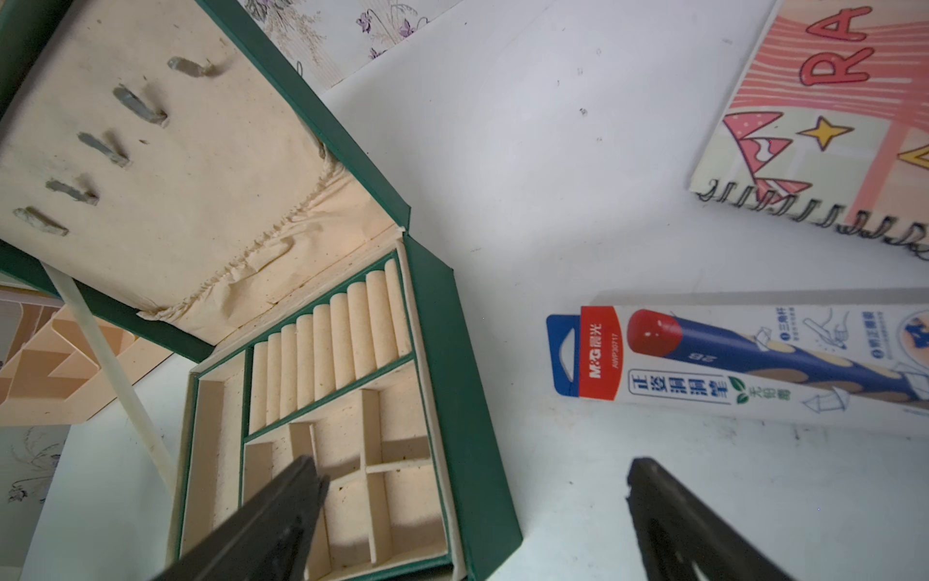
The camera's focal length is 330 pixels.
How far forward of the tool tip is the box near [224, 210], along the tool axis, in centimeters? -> 14.8 centimeters
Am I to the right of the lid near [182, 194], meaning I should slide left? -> yes
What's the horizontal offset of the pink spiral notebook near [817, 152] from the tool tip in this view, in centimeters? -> right: 17.4 centimeters
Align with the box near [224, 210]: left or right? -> left
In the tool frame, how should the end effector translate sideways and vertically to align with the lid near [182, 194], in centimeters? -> left: 18.1 centimeters / up: 4.6 centimeters
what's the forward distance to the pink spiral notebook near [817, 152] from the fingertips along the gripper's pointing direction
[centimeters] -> 11.3 centimeters
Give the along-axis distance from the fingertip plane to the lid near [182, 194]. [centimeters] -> 14.3 centimeters
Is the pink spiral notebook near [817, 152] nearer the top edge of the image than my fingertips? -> yes
